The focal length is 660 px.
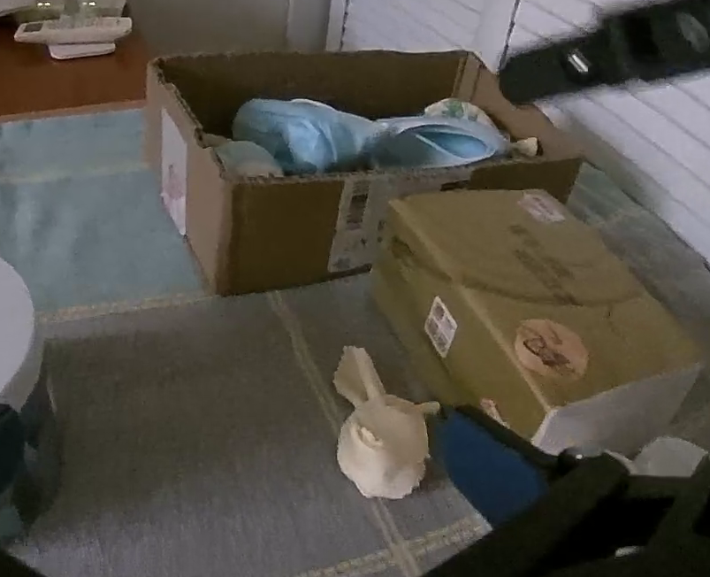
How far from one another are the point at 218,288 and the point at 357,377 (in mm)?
82

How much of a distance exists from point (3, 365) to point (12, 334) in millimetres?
13

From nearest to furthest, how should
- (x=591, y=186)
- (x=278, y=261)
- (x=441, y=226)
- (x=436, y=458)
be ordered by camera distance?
(x=436, y=458), (x=441, y=226), (x=278, y=261), (x=591, y=186)

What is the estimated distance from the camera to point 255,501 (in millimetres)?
234

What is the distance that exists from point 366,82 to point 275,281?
0.174 meters

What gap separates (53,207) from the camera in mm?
345

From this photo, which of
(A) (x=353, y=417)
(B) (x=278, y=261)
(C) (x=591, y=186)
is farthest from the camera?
(C) (x=591, y=186)

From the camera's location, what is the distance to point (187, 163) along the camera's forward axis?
12.18 inches

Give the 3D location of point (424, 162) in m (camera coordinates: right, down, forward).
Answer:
(0.039, -0.068, 0.355)

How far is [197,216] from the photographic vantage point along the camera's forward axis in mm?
311

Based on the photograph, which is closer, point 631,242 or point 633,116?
point 631,242

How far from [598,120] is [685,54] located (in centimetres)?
40.3

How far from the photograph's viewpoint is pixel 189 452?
0.804 ft

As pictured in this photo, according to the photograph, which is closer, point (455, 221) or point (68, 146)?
point (455, 221)

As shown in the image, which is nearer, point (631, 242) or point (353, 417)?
point (353, 417)

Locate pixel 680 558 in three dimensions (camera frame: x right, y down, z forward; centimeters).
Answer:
(3.9, 3.1, 6.6)

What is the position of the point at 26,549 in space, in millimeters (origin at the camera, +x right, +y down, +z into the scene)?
(-111, 94, 197)

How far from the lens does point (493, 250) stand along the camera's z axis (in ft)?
0.912

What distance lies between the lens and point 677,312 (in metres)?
0.364

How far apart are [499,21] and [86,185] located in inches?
17.07

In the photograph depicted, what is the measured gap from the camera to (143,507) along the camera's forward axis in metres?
0.222

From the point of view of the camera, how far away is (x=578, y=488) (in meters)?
0.092

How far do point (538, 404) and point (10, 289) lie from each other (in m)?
0.183
